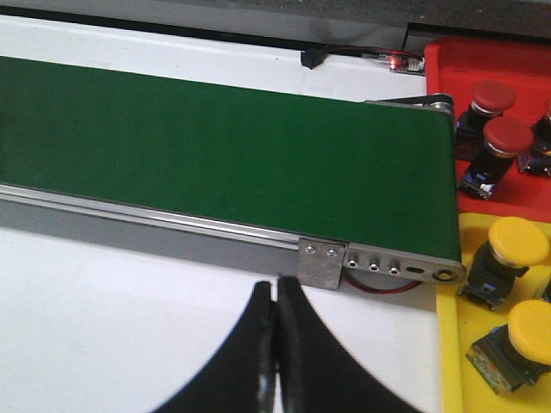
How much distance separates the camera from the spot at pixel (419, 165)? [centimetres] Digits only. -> 33.6
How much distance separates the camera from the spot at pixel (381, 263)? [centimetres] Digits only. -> 29.5
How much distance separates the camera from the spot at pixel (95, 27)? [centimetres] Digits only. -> 58.9
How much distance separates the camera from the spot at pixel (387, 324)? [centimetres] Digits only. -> 33.1
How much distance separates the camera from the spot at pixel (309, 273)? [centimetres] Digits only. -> 33.1
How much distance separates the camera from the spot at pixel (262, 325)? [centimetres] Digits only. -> 8.7
